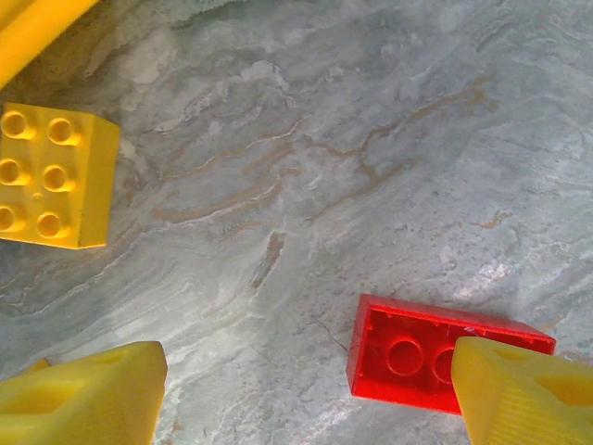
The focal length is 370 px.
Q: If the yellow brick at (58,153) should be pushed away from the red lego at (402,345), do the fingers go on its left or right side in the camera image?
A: Right
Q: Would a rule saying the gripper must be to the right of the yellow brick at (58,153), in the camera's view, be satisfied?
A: Yes
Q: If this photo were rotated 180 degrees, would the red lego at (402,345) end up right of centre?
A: No
